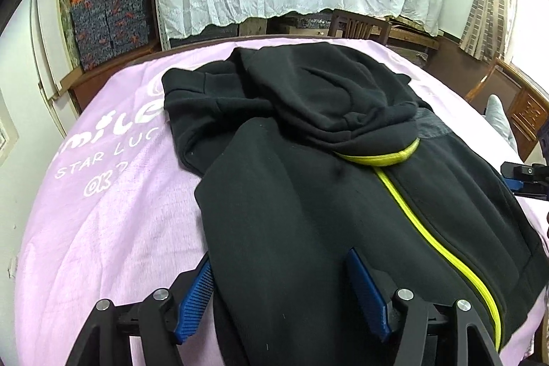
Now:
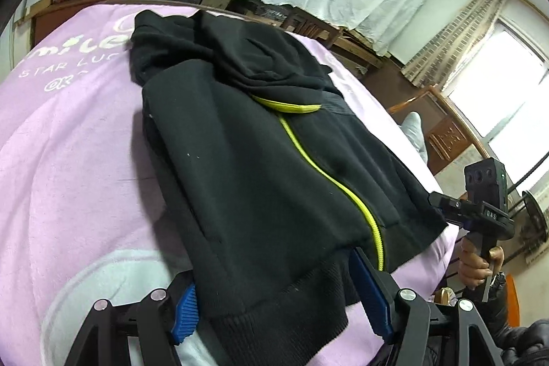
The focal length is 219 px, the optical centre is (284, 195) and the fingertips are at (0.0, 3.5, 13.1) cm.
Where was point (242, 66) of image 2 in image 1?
[313, 114]
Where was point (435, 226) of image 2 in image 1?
[546, 268]
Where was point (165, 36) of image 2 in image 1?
[202, 99]
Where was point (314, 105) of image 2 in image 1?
[414, 142]
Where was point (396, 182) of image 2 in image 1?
[510, 218]
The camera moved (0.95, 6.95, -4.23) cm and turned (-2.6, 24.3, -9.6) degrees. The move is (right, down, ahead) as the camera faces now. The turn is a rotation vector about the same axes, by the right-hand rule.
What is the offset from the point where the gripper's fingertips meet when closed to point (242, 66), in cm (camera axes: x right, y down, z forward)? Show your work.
In image 1: (313, 114)
Lens distortion: too large to triangulate
Depth by eye: about 21.9 cm
Right of the camera: about -4.9 cm
Down from the camera: about -14.9 cm
From the fingertips = (right, down, depth) - fingertips = (-4.9, -14.9, 21.9) - (0.0, 3.5, 13.1) = (-4.9, -18.4, 8.8) cm
Would the fingertips close on that exact spot? no
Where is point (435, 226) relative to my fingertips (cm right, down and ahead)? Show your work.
In image 1: (546, 268)
Lens distortion: too large to triangulate
Depth by eye: about 23.9 cm
Right of the camera: about 20.1 cm
Down from the camera: about 4.2 cm
From the fingertips = (right, down, depth) - fingertips = (20.1, 4.2, 23.9) - (0.0, 3.5, 13.1) = (20.1, 0.7, 10.8) cm
Would the fingertips close on that exact spot? no
